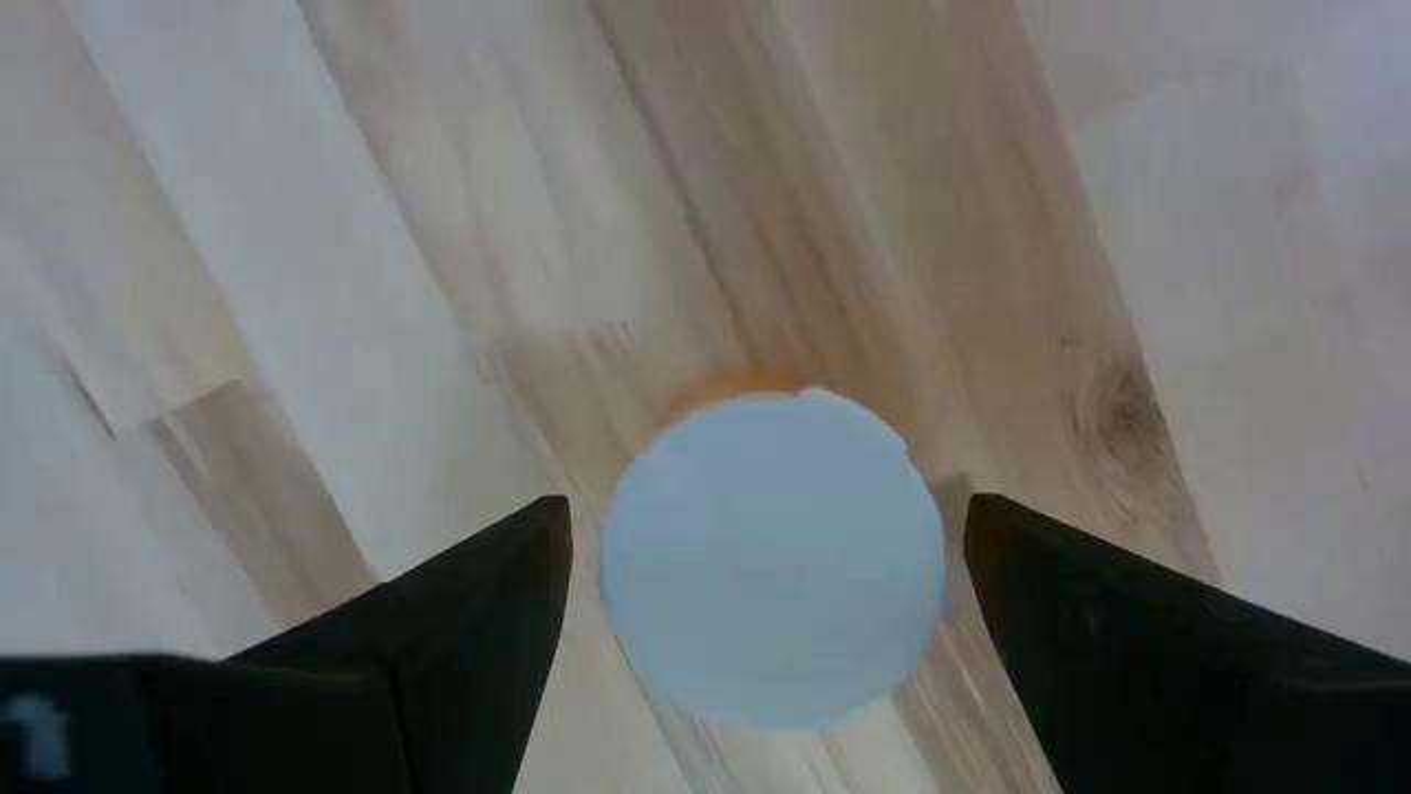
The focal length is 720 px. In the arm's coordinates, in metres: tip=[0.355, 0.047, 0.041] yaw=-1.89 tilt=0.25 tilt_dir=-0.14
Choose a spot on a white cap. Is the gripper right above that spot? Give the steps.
White cap: at (777, 554)
Spot straight below the gripper: (776, 529)
Offset right in the picture ~ -0.001 m
Offset up in the picture ~ 0.002 m
Picture right, in the arm's axes = (cos(yaw), sin(yaw)) = (cos(-1.89), sin(-1.89)) = (-0.314, -0.949)
Picture up, in the arm's axes = (-sin(yaw), cos(yaw)) = (0.949, -0.314)
Move = offset right * picture right + offset up * picture up = -0.001 * (-0.314, -0.949) + 0.002 * (0.949, -0.314) = (0.002, 0.000) m
Target = tip + move = (0.355, 0.047) + (0.002, 0.000) = (0.357, 0.047) m
Length of the move = sqrt(0.002**2 + 0.000**2) = 0.002 m
Lined up (within 0.02 m)? 0.002 < 0.02, so yes
